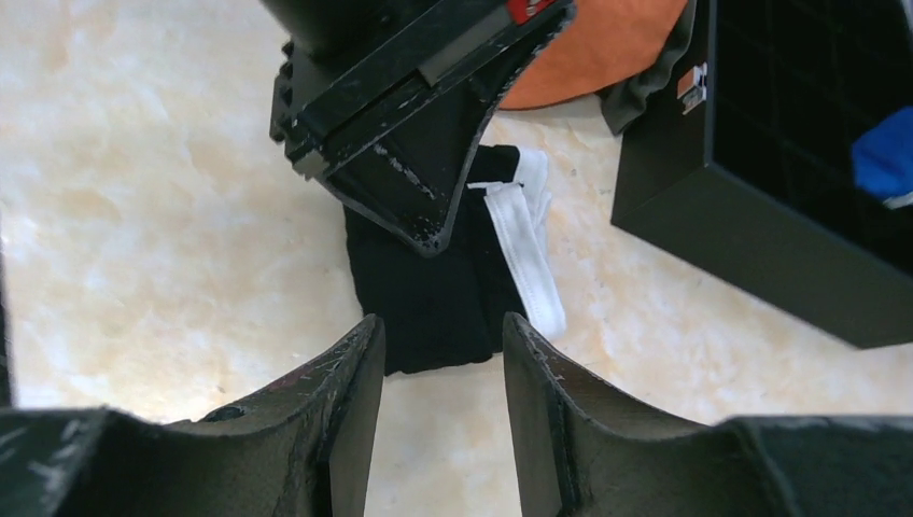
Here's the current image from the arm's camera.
| sideways offset of the rigid black divided box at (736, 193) from fingertips (inches) | 6.1 right |
| depth reading for the rigid black divided box (inches) | 9.8 |
